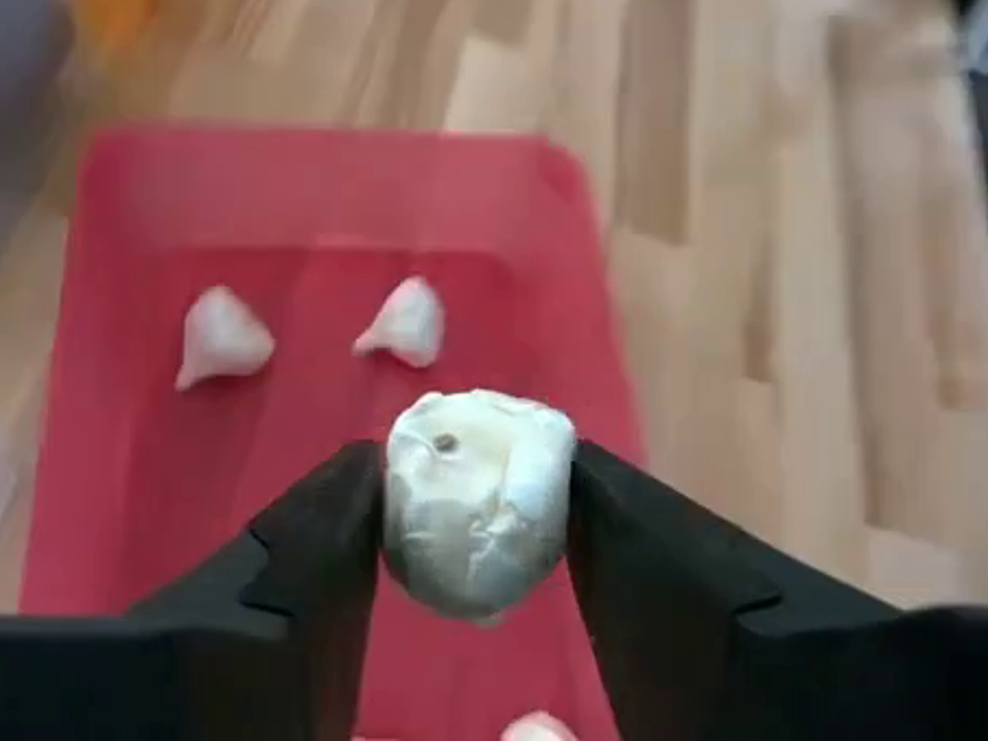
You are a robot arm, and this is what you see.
required vertical fingertip shift to the white garlic bulb at (479, 449), wrist frame = up: 1 cm
